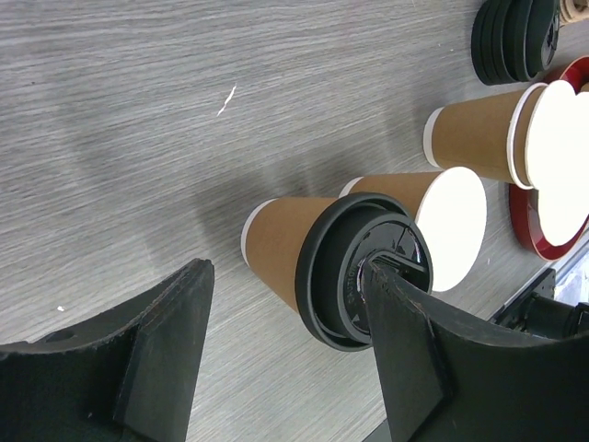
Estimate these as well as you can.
Does the surface at (x=453, y=174) fall at a range of less than 10 centimeters from the camera?
Answer:
No
Compare the surface at (x=121, y=165) with the surface at (x=552, y=80): which one is closer to the camera?
Answer:
The surface at (x=121, y=165) is closer.
Tell me which of the surface at (x=410, y=19) and the surface at (x=22, y=179) is more distant from the lens.
Answer:
The surface at (x=410, y=19) lies farther out.
